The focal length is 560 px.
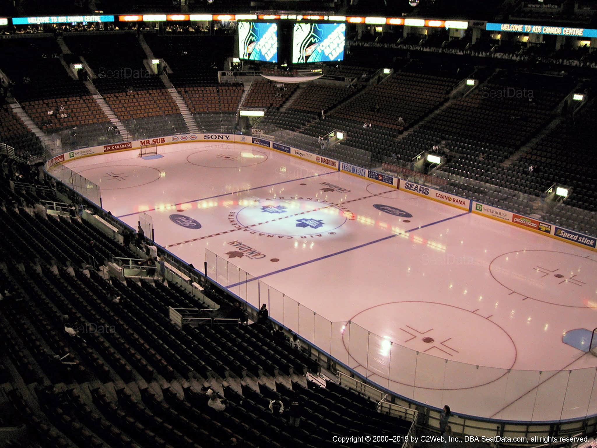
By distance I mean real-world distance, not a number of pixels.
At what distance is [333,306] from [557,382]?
717 centimetres

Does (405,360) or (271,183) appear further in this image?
(271,183)

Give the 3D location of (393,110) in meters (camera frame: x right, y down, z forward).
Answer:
(6.17, -7.35, 36.44)

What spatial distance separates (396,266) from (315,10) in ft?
46.3

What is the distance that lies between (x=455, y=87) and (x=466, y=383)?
1105 inches

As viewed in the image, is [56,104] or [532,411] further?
[56,104]

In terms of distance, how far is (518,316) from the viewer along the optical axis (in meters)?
16.9

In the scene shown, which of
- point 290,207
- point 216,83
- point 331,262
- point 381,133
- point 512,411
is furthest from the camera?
point 216,83

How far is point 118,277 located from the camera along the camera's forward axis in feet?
57.0

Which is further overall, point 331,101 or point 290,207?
point 331,101

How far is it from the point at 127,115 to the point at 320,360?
30.0 metres

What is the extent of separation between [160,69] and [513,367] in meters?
38.5

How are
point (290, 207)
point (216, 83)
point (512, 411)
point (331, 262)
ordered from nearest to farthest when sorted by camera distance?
point (512, 411) < point (331, 262) < point (290, 207) < point (216, 83)

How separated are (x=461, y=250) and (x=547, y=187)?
22.9ft

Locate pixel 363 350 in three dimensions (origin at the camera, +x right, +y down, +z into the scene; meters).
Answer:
(1.54, 2.97, 13.21)

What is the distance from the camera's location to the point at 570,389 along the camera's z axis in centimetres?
1150

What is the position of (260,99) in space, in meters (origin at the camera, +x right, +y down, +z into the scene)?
(-2.84, -9.39, 42.12)

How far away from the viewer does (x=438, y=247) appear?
22188mm

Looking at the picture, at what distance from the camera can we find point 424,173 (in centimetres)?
2911

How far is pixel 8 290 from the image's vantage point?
46.4 feet

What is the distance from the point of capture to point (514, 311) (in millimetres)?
17172

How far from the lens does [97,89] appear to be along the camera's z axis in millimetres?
40688

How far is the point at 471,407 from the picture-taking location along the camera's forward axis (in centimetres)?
1159
